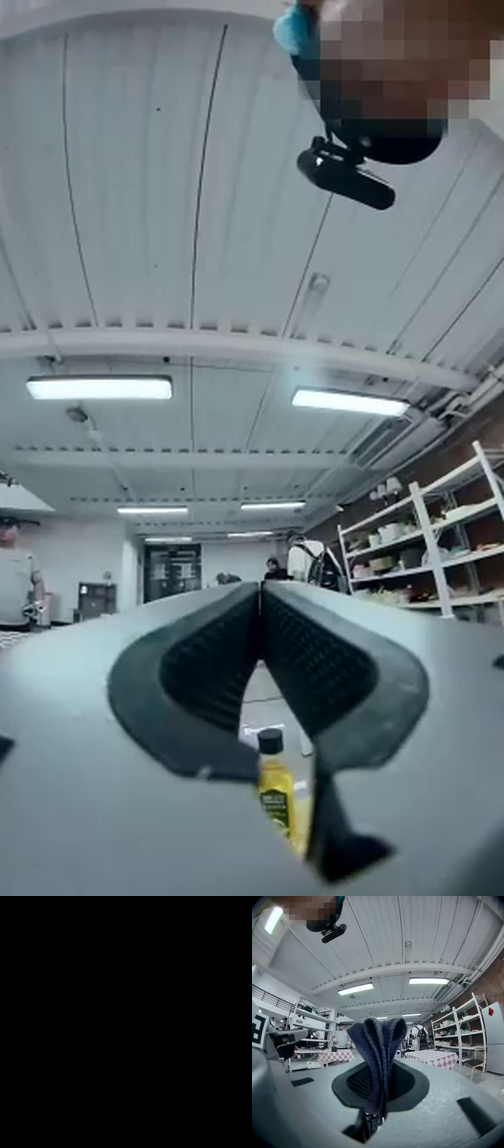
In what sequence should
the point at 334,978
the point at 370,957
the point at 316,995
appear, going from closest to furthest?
the point at 370,957
the point at 334,978
the point at 316,995

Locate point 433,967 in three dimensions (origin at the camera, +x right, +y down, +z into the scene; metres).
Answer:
(1.413, -1.399, 1.316)

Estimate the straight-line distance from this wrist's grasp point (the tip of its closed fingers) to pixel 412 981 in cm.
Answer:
214.3

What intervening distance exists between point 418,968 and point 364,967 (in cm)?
138.9

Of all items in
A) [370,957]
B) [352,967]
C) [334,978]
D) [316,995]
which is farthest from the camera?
[316,995]

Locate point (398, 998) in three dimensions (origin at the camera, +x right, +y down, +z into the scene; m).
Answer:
(0.965, -1.107, 3.232)

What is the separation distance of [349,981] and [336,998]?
5.400 feet

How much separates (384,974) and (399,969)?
1.785 feet

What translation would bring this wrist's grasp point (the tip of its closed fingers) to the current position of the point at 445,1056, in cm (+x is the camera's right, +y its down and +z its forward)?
(95.5, 44.9, 66.4)

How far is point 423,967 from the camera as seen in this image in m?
1.384

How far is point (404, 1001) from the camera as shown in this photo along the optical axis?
3.384 meters

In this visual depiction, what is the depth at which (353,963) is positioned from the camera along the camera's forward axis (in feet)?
5.035

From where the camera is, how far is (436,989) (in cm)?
234.5

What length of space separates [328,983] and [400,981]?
7.989 feet

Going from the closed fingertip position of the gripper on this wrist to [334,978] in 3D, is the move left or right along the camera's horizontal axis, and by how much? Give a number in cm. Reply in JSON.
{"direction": "left", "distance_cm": 142.5}

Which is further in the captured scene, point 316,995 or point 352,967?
point 316,995

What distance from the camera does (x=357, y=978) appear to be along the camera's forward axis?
182.6 cm

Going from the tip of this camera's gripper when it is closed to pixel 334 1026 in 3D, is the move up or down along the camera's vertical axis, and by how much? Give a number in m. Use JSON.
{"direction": "down", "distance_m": 0.195}

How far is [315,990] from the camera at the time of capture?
7.256ft

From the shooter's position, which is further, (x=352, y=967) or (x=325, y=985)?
(x=325, y=985)

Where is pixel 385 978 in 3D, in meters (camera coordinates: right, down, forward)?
(0.232, -1.372, 2.103)

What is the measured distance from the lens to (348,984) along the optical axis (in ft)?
7.608

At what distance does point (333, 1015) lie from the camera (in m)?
3.542

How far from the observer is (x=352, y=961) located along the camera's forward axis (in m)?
1.461

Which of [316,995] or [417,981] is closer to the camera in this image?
[417,981]

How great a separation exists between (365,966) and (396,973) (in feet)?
2.940

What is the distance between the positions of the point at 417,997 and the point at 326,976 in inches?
147.10
